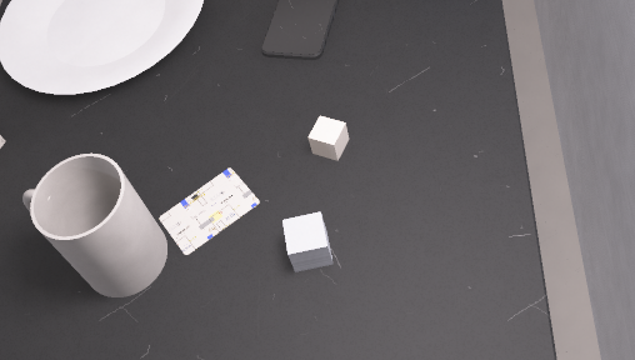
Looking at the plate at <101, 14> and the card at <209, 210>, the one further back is the plate.
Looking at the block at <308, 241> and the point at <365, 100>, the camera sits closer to the block at <308, 241>.
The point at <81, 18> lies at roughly 88.1 centimeters from the camera.
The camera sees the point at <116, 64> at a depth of 82.3 centimeters.
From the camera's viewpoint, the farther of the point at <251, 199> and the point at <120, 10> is the point at <120, 10>.
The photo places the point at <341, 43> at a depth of 79.4 centimeters.
